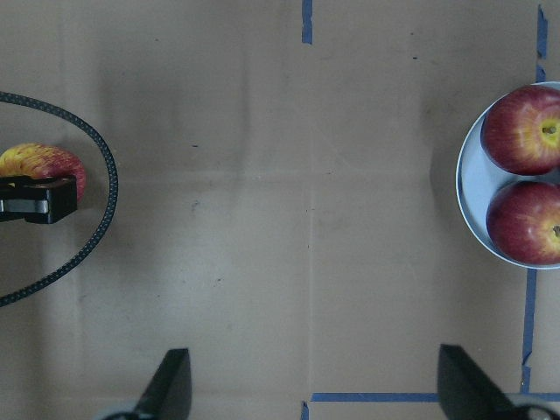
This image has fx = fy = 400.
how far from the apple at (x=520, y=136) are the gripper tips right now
~288 mm

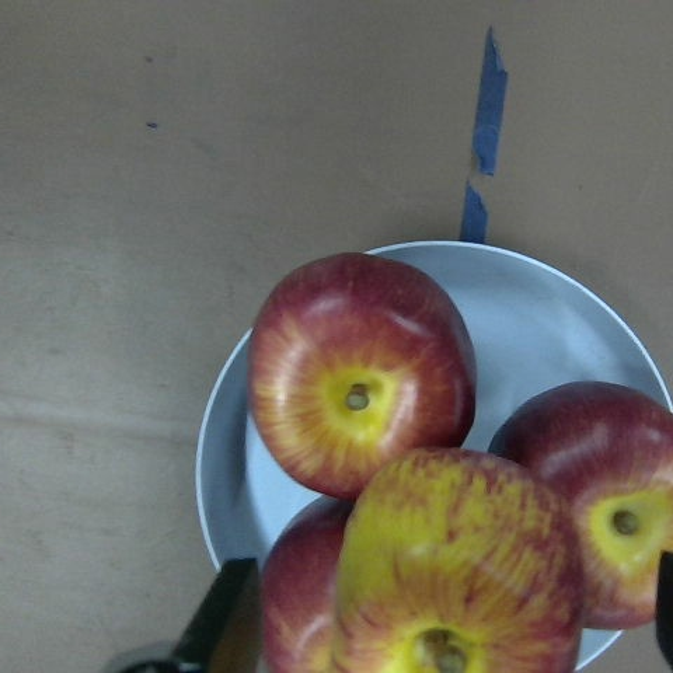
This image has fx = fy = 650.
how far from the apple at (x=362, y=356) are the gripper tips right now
~64 mm

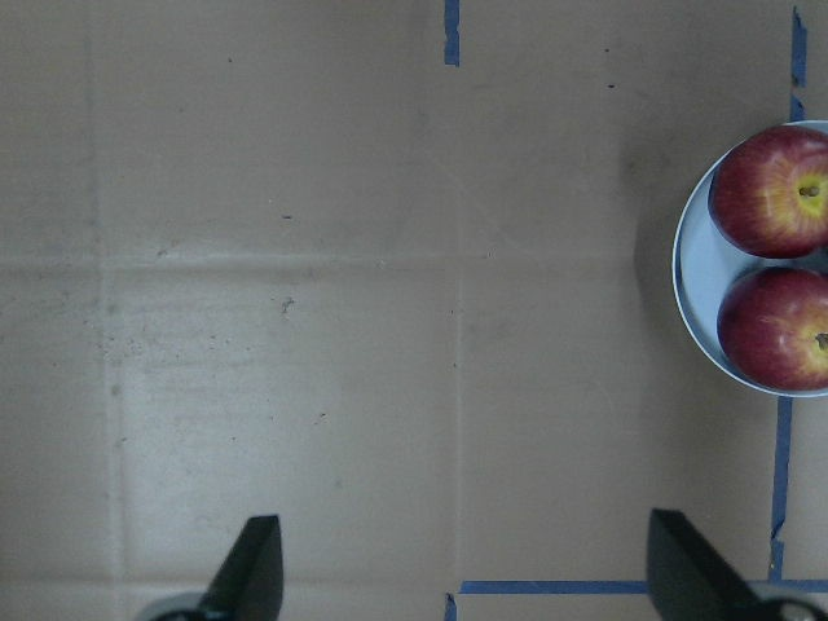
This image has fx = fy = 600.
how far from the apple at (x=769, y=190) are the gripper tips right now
~290 mm

